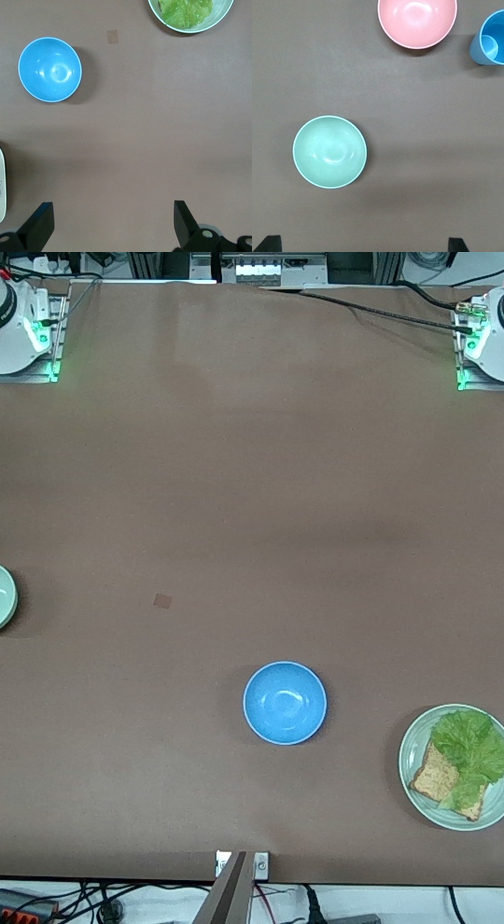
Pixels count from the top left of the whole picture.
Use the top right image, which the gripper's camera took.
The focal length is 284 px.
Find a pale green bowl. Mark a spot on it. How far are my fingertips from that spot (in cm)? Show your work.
Where the fingertips would meet: pixel (367, 243), depth: about 16.4 cm
Pale green bowl: pixel (329, 152), depth: about 56.1 cm
Ahead = object depth - fingertip depth = 56.1 - 16.4 = 39.7 cm
Right of the fingertips: about -10.1 cm
Down from the fingertips: about -3.7 cm
Distance = sqrt(ahead^2 + right^2 + down^2) = sqrt(39.7^2 + (-10.1)^2 + (-3.7)^2) = 41.1 cm
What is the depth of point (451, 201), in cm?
57.7
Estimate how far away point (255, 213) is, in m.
0.585
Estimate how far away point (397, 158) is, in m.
0.568
